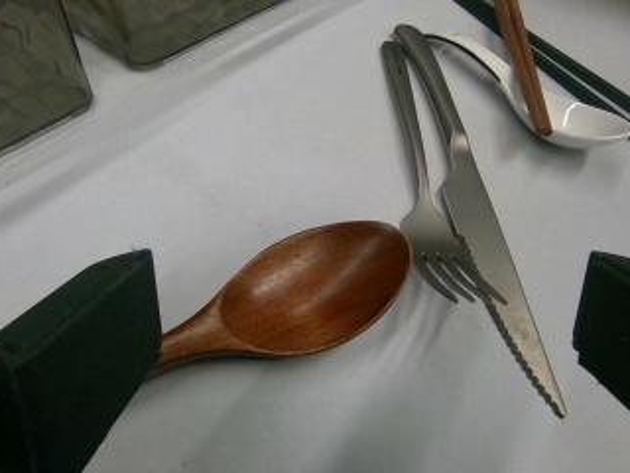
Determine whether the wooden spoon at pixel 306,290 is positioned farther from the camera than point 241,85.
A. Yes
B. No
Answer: B
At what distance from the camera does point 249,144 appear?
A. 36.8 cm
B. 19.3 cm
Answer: B
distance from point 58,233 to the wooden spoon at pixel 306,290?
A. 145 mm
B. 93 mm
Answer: B
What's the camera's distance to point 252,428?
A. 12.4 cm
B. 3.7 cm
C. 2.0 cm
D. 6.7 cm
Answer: A
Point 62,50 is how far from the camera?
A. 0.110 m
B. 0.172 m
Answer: B
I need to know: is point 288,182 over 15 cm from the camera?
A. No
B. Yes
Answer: B
